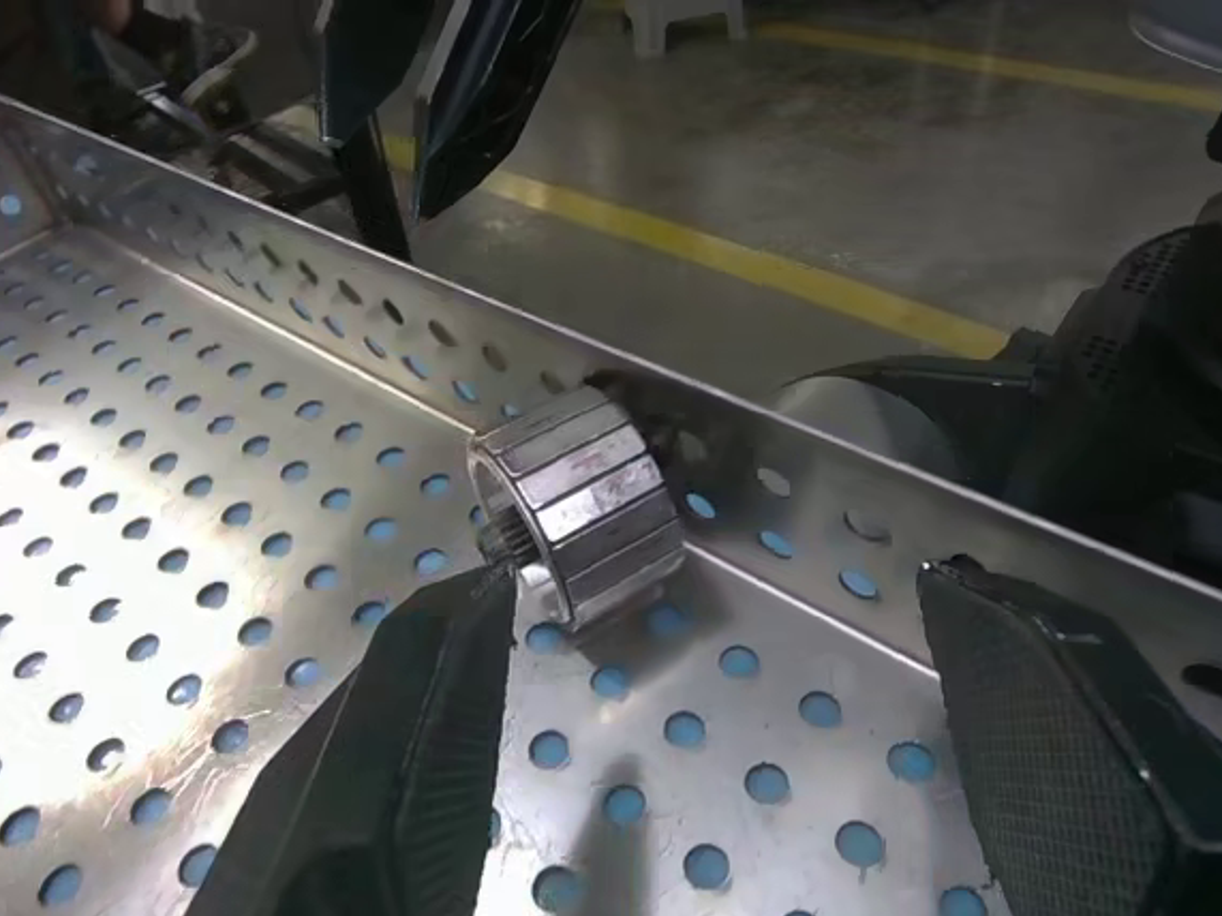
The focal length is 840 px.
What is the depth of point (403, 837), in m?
0.06
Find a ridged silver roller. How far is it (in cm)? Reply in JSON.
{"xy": [578, 508], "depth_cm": 12.9}
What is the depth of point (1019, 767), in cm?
7.8
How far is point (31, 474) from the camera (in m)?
0.19
